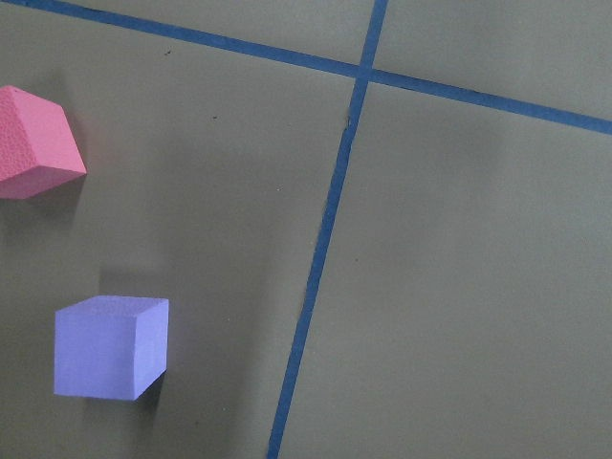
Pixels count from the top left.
Question: Is the purple block at [111, 345] over 40 mm wide?
(A) Yes (B) No
Answer: A

Question: Looking at the frame, which way is the red block at [34, 144] from the purple block at [111, 345], up or down?
(A) up (B) down
Answer: A

Question: Centring the purple block at [111, 345] horizontally in the frame: does it need to travel right or left?
(A) right (B) left
Answer: A

